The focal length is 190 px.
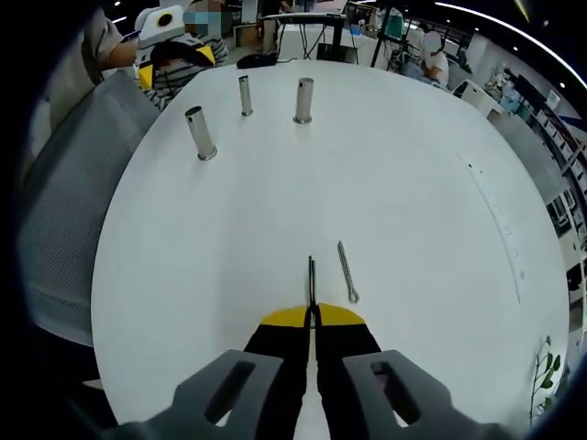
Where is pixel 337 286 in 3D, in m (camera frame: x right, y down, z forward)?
(0.024, 0.052, 0.146)

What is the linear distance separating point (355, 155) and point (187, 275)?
221mm

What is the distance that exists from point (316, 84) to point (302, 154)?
0.782 feet

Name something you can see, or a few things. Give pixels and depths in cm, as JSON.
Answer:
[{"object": "loose cotter pin", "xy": [346, 270], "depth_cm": 15.3}]

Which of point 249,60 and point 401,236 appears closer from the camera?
point 401,236

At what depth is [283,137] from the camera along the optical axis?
22.8cm

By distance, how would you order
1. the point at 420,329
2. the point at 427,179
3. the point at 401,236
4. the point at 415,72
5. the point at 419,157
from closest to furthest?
the point at 420,329 → the point at 401,236 → the point at 427,179 → the point at 419,157 → the point at 415,72

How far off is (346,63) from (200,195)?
60.8 centimetres

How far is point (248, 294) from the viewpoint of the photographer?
0.449ft

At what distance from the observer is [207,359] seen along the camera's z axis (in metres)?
0.106

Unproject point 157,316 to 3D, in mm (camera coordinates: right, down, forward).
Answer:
(-130, 83, 115)

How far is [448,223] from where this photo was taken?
18.6 cm

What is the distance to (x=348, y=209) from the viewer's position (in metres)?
0.182

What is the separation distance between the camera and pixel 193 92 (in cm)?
31.3

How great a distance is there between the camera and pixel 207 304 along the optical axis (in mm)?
129

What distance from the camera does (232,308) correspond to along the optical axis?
13.0cm

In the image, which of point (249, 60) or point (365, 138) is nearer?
point (365, 138)

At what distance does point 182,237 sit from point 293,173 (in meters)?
0.128
